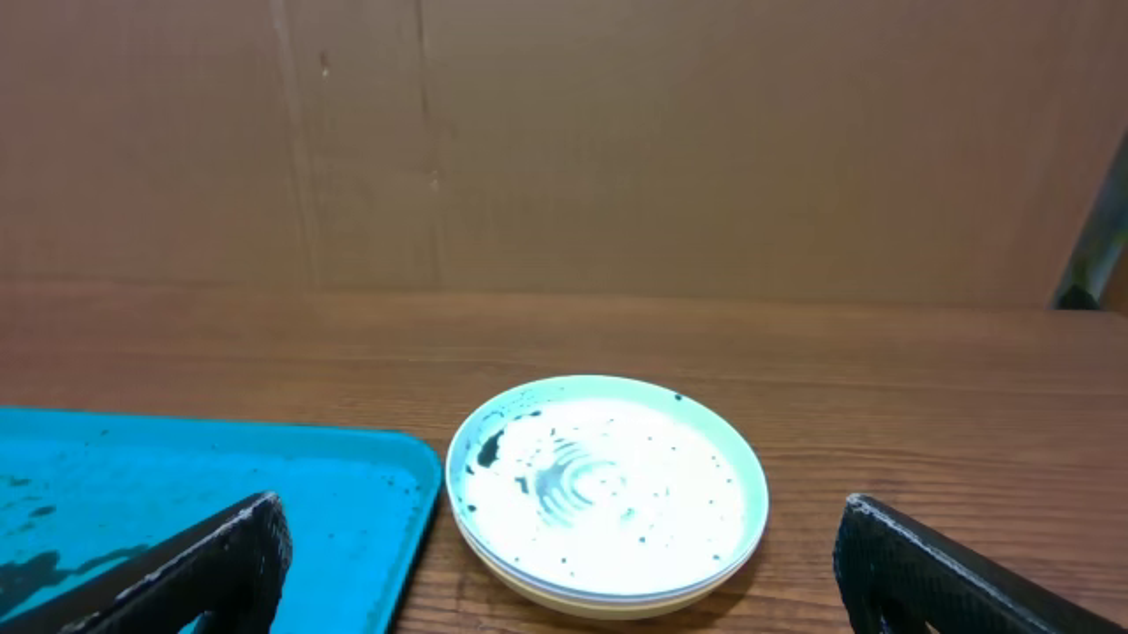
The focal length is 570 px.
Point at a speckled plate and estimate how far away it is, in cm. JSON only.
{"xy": [608, 485], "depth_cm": 34.4}
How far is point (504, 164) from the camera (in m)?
0.578
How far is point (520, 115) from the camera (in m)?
0.556
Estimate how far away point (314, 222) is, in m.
0.619
